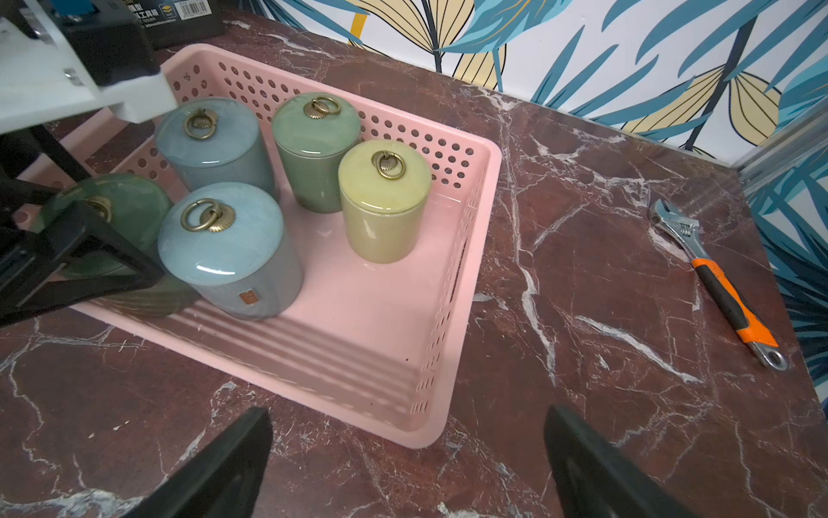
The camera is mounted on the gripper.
Where is the yellow-green tea canister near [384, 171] vertically in the frame compared to the pink basket near [358, 353], up or down? up
Does a forward translation of 7.7 centimeters leave the gripper's fingertips short of the point level with the yellow-green tea canister? yep
Based on this photo, does the pink basket near [358, 353] appear left of the end effector? yep
